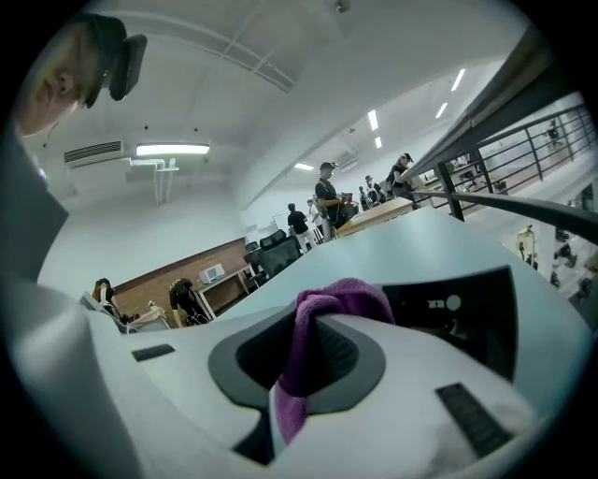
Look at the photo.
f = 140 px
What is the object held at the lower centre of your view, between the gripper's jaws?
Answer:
It is a purple cloth.
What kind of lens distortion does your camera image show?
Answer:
Strong fisheye distortion with dark corners
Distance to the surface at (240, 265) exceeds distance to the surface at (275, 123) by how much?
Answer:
1.19 m
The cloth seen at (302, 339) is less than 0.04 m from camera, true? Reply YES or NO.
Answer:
NO
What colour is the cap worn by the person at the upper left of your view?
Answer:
Black
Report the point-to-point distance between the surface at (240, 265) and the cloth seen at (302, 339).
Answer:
3.88 m
